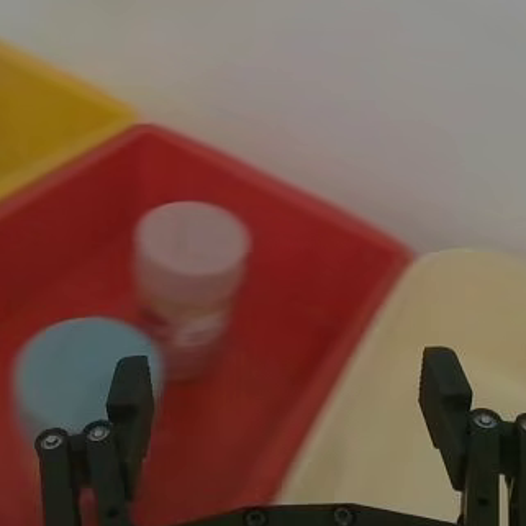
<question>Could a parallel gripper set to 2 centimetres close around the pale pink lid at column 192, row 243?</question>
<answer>no</answer>
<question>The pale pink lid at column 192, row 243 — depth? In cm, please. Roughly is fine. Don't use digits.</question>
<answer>thirty centimetres</answer>
